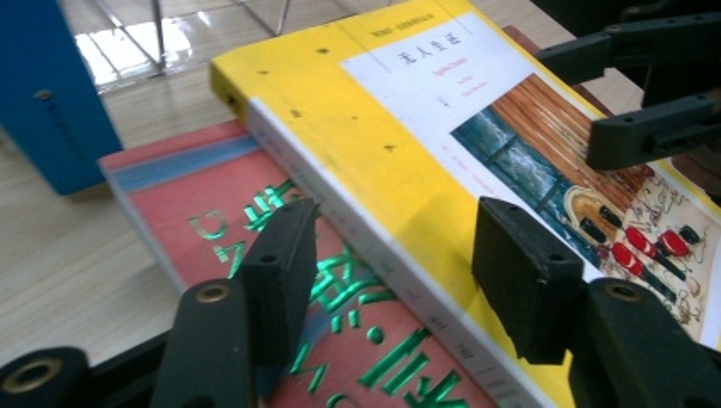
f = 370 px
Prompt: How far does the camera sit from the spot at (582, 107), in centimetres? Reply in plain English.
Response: Along the camera's viewing axis, the spot at (582, 107) is 17.7 centimetres out.

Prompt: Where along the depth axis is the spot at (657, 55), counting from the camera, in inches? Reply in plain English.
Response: From the lens, the spot at (657, 55) is about 7.2 inches away.

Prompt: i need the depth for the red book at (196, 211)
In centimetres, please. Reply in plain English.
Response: The z-distance from the camera to the red book at (196, 211) is 10.5 centimetres.

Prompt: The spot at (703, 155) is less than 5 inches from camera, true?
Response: No.

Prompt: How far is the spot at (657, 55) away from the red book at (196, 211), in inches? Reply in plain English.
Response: The direct distance between the spot at (657, 55) and the red book at (196, 211) works out to 8.8 inches.

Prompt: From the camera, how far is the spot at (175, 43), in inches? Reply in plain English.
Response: From the lens, the spot at (175, 43) is about 8.5 inches away.

